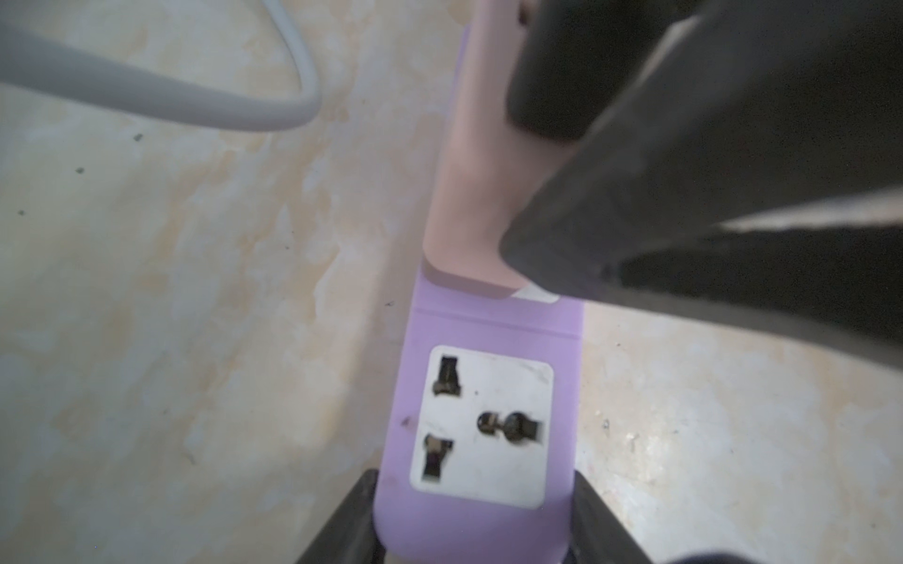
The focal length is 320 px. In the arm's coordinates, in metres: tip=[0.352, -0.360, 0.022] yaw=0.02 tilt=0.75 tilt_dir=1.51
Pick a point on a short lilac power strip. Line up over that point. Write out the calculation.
Short lilac power strip: pixel (437, 523)
Where the gripper would land: (456, 467)
Offset right in the image: about -0.006 m
Offset up in the image: about -0.004 m
Image right, in the arm's axes = (cos(yaw), sin(yaw)) = (cos(0.02), sin(0.02)) = (1.000, 0.020)
Image up, in the arm's axes = (-sin(yaw), cos(yaw)) = (-0.020, 1.000)
Move = offset right * image right + offset up * image up = -0.006 * (1.000, 0.020) + (-0.004) * (-0.020, 1.000) = (-0.006, -0.004) m
Goal = tip + move = (0.352, -0.360) + (-0.006, -0.004) = (0.346, -0.364) m
Distance to move = sqrt((-0.006)^2 + (-0.004)^2) = 0.007 m
Lined up already (within 0.02 m)? 0.007 < 0.02, so yes
